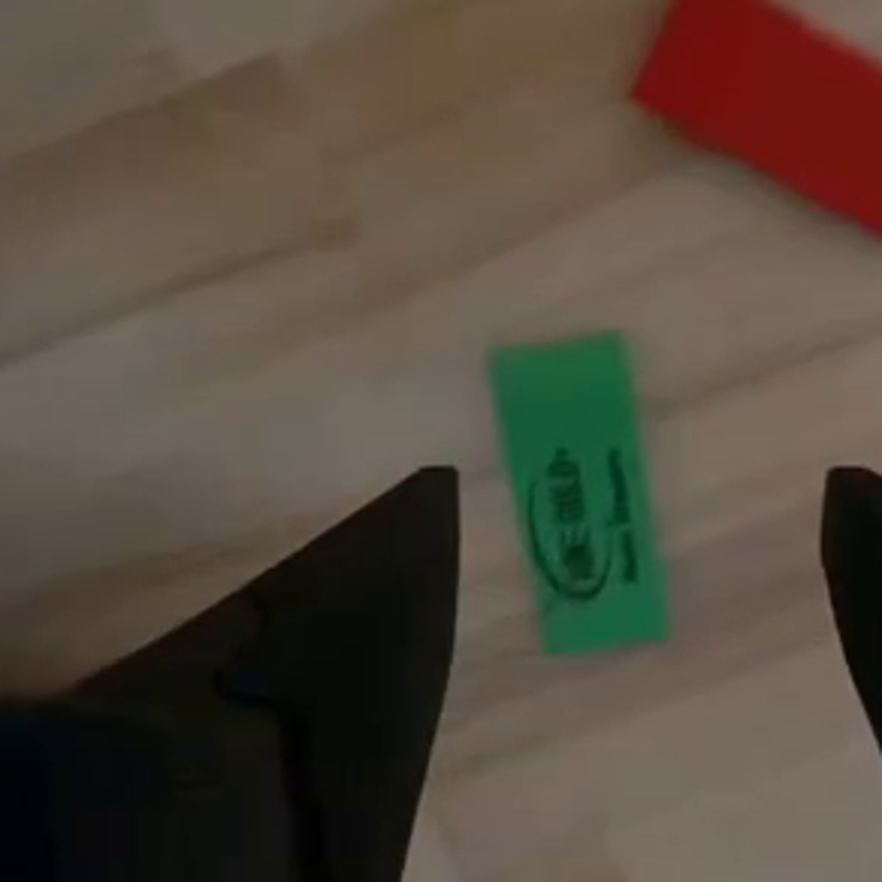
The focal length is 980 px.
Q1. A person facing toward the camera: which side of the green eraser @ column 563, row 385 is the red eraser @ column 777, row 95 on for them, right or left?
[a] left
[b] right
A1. [a]

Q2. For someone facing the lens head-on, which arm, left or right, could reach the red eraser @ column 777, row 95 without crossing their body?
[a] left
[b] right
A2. [a]

